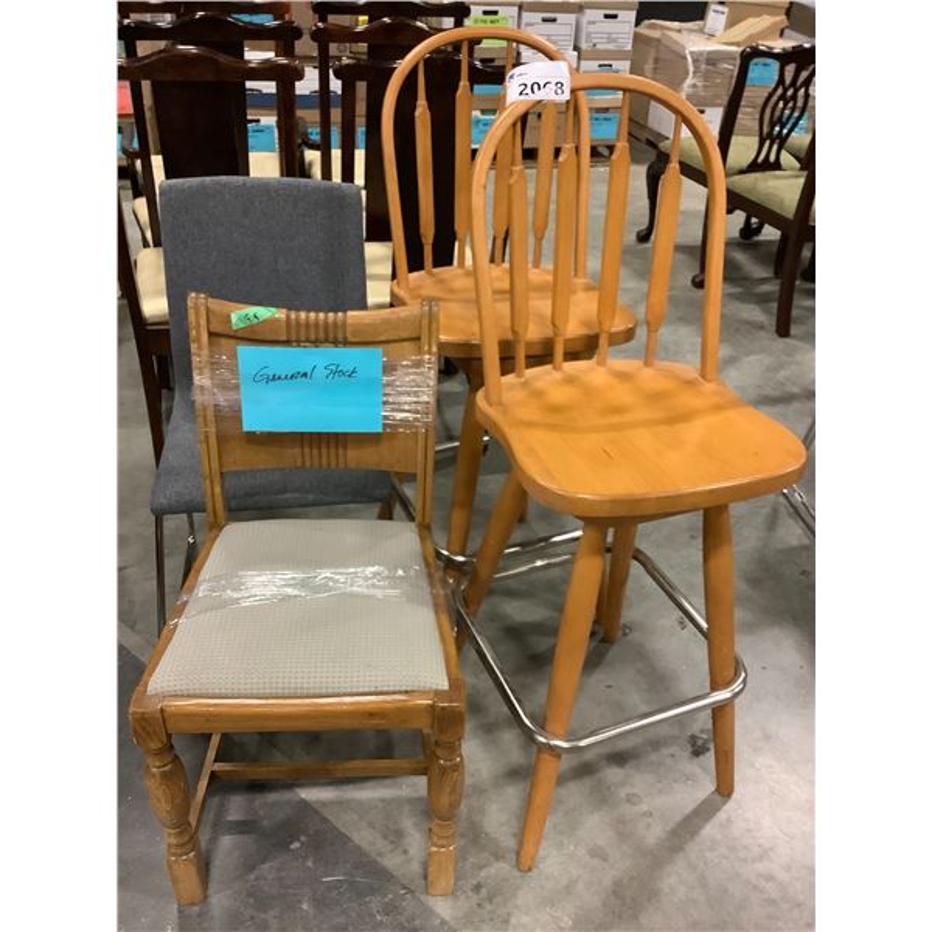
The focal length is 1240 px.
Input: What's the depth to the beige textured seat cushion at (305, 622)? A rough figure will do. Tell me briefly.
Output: Its depth is about 1.8 metres.
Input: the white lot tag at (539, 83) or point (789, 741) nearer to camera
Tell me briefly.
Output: The white lot tag at (539, 83) sits closer.
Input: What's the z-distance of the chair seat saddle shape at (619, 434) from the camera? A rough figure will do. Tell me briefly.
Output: It's 1.9 metres away.
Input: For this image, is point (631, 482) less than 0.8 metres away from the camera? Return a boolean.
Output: False
